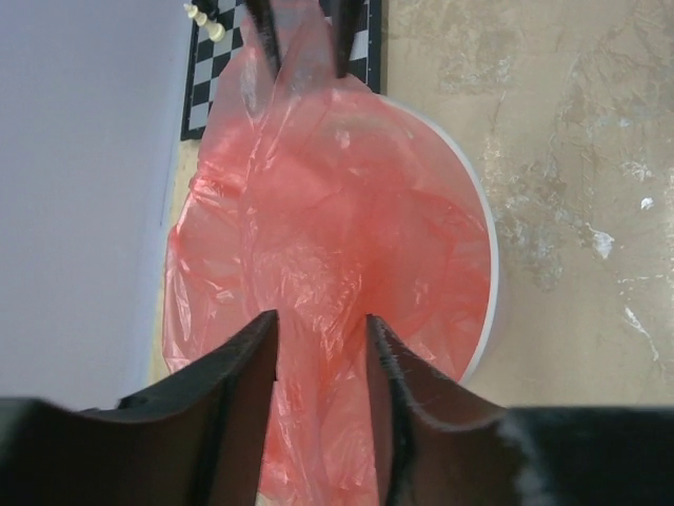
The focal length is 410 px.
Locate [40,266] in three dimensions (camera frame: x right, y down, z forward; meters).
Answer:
(-0.376, 0.012, 0.503)

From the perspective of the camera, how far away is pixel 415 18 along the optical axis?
0.483 m

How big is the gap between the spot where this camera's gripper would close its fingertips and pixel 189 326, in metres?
0.112

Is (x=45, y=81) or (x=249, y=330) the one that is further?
(x=45, y=81)

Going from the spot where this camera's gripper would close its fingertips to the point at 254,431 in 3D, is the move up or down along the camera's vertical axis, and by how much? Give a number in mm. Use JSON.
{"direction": "down", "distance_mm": 21}

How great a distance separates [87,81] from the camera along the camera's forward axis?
554mm

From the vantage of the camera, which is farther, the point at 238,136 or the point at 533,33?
the point at 533,33

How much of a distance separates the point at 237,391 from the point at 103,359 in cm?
59.0

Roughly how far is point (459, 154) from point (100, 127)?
0.569m

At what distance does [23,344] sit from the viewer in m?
0.487

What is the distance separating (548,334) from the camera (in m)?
0.370

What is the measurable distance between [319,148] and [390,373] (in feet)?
0.478

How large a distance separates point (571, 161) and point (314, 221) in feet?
0.975

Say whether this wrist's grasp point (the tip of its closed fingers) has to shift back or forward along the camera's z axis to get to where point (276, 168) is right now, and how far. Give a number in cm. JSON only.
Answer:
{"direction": "forward", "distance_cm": 6.7}

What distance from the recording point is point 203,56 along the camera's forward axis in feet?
2.012

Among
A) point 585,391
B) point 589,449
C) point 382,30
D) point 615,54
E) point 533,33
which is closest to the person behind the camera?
point 589,449

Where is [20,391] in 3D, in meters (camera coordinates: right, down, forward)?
(-0.386, 0.161, 0.485)

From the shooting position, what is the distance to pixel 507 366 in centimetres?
38.1

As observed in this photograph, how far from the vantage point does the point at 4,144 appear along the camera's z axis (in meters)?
0.471

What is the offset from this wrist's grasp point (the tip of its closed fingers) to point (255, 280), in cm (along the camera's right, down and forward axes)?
(-3.9, -1.1, 7.1)

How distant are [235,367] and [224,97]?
19.5 centimetres

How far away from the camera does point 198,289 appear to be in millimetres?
235

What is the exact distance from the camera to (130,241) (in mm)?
608

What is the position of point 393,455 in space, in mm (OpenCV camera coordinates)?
(9, 34, 70)

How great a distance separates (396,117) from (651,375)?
0.310 meters

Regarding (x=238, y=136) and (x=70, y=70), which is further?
(x=70, y=70)

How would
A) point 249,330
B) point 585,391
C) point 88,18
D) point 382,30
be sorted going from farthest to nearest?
point 88,18 > point 382,30 > point 585,391 > point 249,330
